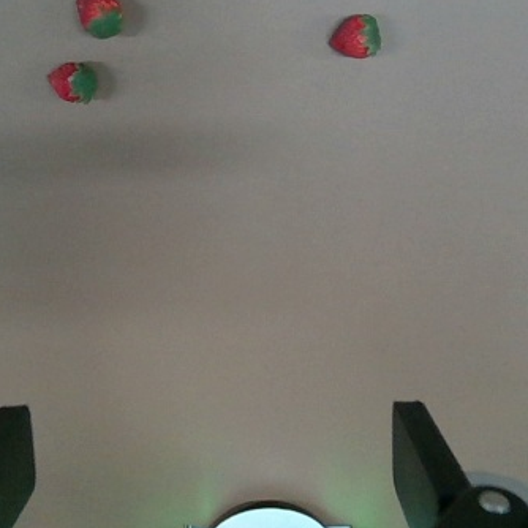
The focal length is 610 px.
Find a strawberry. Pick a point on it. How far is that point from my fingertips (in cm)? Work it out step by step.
Where the fingertips would meet: pixel (213, 411), depth ≈ 16.4 cm
Strawberry: pixel (356, 37), depth ≈ 44.1 cm
Forward = object depth - fingertip depth = 44.1 - 16.4 = 27.7 cm
Right of the fingertips ≈ 8.5 cm
Down from the fingertips ≈ -16.9 cm
Total distance = √(forward² + right² + down²) = √(27.7² + 8.5² + (-16.9)²) = 33.5 cm
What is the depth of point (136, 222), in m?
0.53
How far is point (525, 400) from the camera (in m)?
0.61
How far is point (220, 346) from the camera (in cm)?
58.1
